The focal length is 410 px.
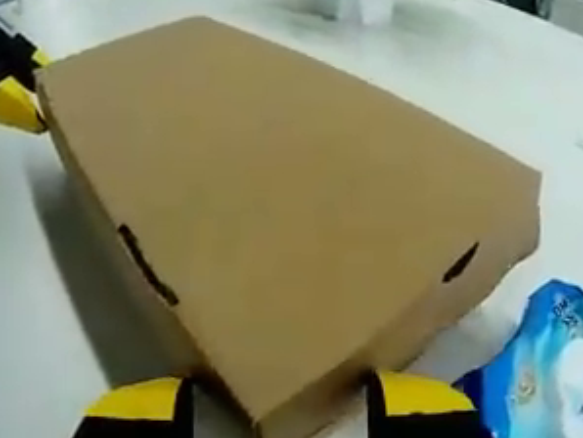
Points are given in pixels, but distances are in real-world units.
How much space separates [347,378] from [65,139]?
170mm

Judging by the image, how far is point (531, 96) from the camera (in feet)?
1.415

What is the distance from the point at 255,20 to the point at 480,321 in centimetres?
57.3

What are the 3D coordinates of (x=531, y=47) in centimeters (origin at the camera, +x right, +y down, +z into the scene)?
(42.0, -29.1, 58.5)

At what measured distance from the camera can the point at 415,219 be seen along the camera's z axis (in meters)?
0.133

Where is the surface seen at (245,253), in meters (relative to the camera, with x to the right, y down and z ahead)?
(-0.014, 0.010, 0.124)

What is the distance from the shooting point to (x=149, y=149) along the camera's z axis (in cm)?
16.7

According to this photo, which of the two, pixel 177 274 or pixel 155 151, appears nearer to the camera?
pixel 177 274

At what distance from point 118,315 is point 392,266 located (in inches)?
6.24

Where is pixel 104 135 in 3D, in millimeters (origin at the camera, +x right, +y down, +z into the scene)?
(-87, -38, 176)

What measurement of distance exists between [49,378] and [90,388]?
0.084 ft

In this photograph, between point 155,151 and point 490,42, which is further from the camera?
point 490,42

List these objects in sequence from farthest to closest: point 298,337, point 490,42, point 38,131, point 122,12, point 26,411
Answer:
point 122,12 > point 490,42 > point 38,131 > point 26,411 > point 298,337

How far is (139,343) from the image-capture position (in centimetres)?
19.8

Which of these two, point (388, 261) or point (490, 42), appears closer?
point (388, 261)

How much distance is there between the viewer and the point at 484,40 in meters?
0.587

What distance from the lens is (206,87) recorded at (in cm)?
20.9

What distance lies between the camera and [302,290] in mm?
114

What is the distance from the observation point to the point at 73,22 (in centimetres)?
68.9

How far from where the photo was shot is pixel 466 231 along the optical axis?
13.0 centimetres

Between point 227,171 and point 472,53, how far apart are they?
0.523m

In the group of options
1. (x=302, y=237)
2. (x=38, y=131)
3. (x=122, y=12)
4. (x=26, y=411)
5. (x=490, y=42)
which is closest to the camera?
(x=302, y=237)

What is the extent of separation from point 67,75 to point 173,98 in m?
0.101
